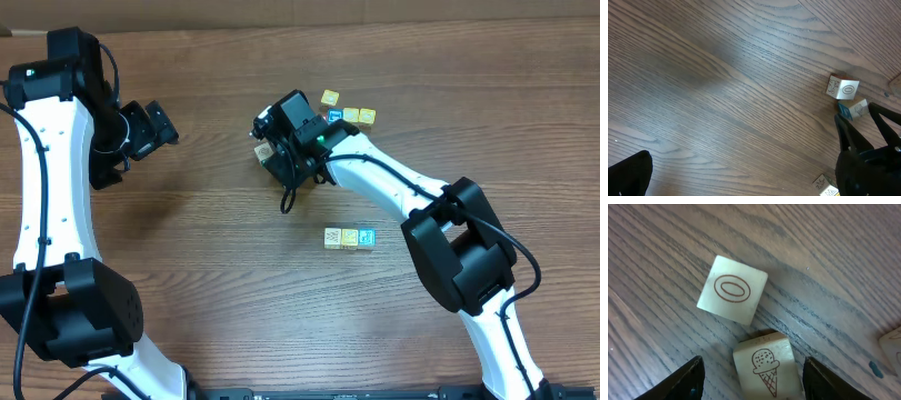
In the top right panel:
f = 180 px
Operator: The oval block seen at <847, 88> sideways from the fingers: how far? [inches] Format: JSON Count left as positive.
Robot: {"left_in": -6.3}
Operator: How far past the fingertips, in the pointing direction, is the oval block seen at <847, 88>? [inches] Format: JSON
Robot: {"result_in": 6.8}
